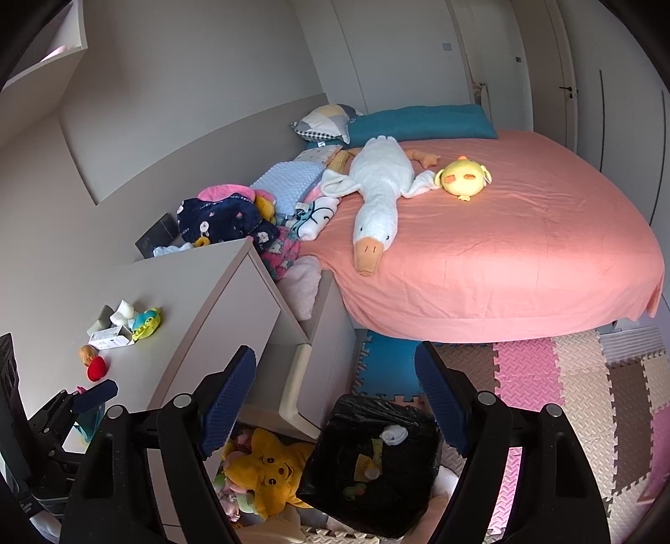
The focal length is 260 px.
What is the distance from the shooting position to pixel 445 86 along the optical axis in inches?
77.17

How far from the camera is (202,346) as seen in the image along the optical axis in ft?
1.059

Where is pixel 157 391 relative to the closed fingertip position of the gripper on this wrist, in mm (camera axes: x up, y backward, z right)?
(-98, -109, -219)

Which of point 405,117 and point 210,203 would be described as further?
point 405,117

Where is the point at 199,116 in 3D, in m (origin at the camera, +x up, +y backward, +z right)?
(0.708, -0.816, -0.581)

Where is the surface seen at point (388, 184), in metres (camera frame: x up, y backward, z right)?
(0.352, -0.876, 0.194)

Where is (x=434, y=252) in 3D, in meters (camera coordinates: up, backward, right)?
(0.087, -0.717, 0.293)

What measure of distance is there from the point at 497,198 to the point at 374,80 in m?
2.218

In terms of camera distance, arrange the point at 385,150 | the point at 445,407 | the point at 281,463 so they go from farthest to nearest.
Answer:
the point at 385,150 > the point at 281,463 > the point at 445,407

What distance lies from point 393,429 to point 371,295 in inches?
17.58

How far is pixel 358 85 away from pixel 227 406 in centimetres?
299.6

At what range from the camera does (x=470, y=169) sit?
0.813m

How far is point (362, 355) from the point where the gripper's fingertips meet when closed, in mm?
966

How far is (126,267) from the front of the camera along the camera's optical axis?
58.6 centimetres

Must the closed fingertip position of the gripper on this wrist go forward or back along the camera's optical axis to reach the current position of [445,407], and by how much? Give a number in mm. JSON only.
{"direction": "back", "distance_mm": 51}

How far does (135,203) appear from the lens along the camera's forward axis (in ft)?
1.977

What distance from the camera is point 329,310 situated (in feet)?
2.594

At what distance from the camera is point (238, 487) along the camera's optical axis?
2.004ft

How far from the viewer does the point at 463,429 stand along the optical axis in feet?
0.209

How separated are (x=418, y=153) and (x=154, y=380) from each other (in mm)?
1397

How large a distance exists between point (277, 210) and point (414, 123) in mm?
1273

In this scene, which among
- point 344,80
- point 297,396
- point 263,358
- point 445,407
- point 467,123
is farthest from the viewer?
point 344,80

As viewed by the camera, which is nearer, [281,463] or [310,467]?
[310,467]

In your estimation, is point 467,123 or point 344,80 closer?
point 467,123

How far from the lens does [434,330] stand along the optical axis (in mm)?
889

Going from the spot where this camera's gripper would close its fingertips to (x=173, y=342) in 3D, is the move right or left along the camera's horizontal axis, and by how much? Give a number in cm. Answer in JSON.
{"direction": "left", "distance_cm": 21.9}

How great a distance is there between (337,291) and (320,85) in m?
2.507
